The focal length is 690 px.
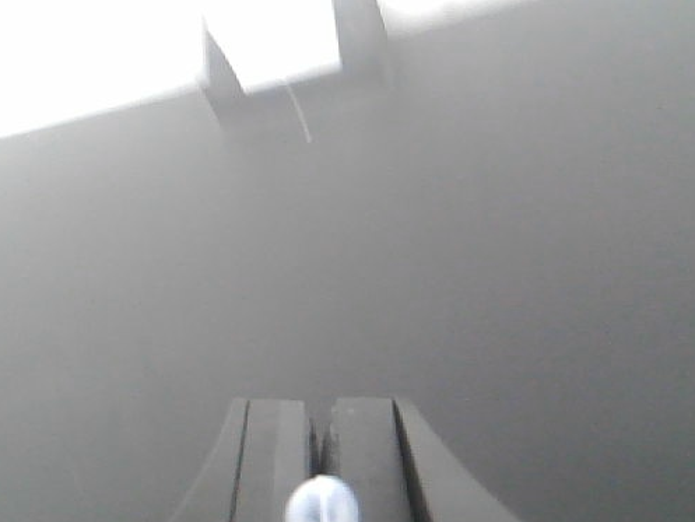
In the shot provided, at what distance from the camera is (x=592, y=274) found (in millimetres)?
357

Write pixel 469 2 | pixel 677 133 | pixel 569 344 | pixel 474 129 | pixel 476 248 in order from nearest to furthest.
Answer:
pixel 569 344, pixel 476 248, pixel 677 133, pixel 474 129, pixel 469 2

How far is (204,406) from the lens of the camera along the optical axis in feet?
1.200

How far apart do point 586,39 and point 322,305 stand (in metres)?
0.311

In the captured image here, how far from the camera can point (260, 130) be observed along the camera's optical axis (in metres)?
0.564

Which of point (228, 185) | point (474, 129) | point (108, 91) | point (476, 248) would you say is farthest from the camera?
point (108, 91)

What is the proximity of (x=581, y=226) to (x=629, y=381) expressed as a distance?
0.105 m

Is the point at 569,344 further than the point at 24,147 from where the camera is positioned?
No

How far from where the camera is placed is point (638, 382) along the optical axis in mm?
305

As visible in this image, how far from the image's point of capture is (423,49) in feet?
1.997

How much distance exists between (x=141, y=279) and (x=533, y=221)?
258 mm

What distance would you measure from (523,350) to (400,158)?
0.641 ft

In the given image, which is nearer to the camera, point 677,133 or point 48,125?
point 677,133

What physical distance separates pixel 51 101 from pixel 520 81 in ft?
1.453

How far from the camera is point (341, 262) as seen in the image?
1.379 feet

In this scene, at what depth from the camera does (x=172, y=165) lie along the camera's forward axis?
22.76 inches

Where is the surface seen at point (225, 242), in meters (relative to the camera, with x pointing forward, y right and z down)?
(0.472, -0.084, -0.013)

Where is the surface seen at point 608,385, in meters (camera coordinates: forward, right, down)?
(0.308, 0.114, 0.054)

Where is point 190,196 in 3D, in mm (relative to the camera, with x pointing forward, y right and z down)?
(531, -121, -50)

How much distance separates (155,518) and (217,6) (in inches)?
16.97

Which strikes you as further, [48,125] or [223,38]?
[48,125]

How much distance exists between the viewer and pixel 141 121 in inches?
26.18

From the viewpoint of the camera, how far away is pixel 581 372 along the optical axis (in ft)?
1.039
